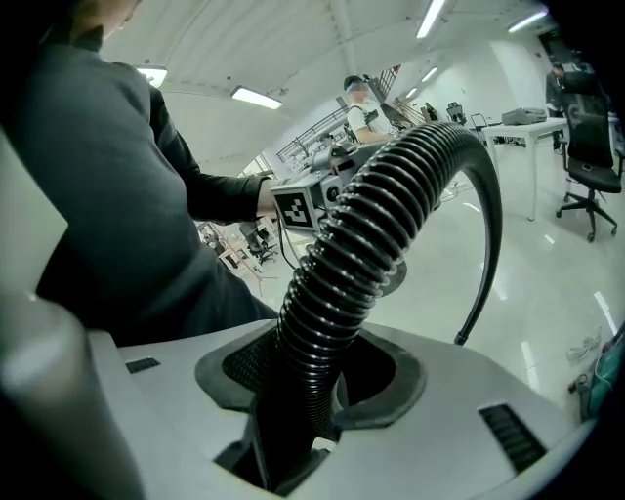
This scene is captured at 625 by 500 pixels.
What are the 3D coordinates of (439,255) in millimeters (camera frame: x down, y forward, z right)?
(64, 992, 1080)

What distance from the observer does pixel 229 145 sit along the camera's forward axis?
2902mm

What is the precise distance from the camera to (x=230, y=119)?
210.4 cm

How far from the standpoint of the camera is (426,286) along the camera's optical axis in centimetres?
88.4

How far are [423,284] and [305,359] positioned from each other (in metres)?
1.208

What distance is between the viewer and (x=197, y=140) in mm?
2035

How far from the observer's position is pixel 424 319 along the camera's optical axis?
0.724m

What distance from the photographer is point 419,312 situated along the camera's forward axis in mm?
778

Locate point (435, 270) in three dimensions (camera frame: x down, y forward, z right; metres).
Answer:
(0.172, 0.930, 0.964)

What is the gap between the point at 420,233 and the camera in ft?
4.344

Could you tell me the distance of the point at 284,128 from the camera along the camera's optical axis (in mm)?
3626

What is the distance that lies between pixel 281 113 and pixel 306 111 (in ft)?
2.943

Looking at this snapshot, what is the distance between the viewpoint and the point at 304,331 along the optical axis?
67 millimetres

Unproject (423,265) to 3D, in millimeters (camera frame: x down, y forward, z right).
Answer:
(143, 1036, 934)
